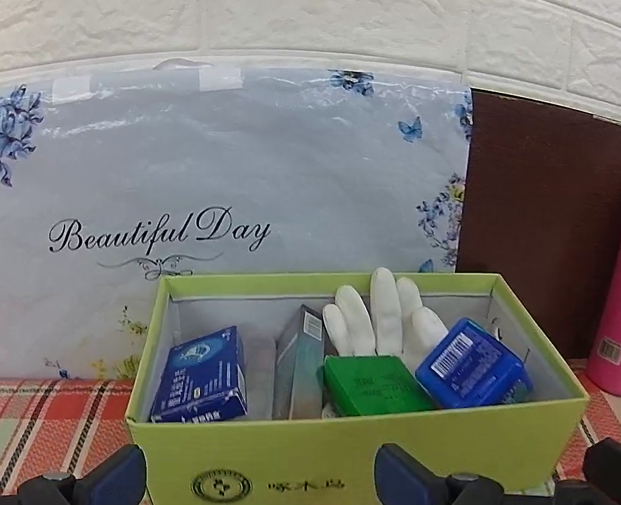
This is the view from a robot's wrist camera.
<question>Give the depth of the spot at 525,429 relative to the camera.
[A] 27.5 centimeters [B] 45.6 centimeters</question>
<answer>[A] 27.5 centimeters</answer>
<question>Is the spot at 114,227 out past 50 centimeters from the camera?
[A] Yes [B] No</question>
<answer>[B] No</answer>
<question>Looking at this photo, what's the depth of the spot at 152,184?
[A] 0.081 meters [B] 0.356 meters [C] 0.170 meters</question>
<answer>[B] 0.356 meters</answer>
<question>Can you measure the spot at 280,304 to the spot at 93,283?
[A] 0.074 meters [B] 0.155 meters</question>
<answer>[B] 0.155 meters</answer>
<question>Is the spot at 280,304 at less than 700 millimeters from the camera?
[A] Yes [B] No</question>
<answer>[A] Yes</answer>
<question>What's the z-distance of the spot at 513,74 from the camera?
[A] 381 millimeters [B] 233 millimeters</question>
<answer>[A] 381 millimeters</answer>
